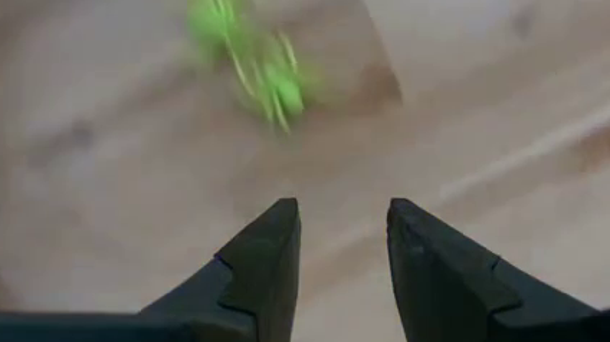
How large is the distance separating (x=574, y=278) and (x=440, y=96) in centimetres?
10.0

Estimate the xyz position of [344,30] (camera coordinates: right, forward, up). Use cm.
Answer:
(1.3, 15.6, 4.8)

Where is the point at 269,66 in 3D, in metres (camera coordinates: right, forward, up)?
(-0.012, 0.158, 0.036)

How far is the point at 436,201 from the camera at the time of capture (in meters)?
0.179

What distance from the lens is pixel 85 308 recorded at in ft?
0.590

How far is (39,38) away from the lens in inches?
5.84

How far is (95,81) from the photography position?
15.4cm

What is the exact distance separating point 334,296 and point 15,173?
126 millimetres

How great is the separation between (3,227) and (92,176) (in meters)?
0.038

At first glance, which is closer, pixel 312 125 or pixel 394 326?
pixel 312 125

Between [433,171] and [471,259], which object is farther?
[433,171]

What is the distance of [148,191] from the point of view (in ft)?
0.551

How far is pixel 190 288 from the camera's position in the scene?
66mm

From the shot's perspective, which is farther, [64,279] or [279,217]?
[64,279]

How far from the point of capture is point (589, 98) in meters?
0.171

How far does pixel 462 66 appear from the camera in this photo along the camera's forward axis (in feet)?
0.537

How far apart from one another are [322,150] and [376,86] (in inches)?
1.16
